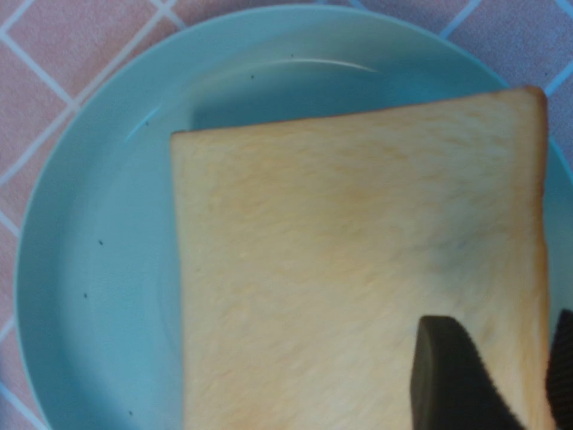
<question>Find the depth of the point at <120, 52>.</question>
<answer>The camera is 21.4cm from the point at <120, 52>.</answer>
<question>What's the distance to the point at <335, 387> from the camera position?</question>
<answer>I'd estimate 15.4cm.</answer>
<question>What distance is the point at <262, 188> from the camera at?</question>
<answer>15.9cm from the camera.</answer>
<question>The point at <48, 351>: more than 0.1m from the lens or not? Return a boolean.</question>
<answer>true</answer>
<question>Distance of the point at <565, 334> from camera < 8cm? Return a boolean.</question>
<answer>false</answer>
